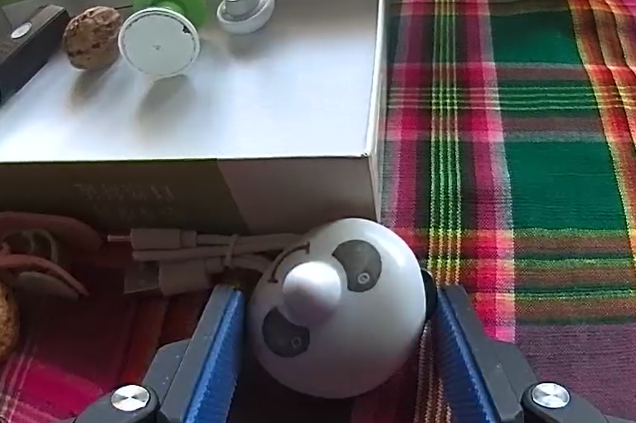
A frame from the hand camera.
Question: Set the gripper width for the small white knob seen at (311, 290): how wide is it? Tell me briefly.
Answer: About 0.013 m across.

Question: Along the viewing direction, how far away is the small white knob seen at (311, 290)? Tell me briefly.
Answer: Depth: 0.106 m.

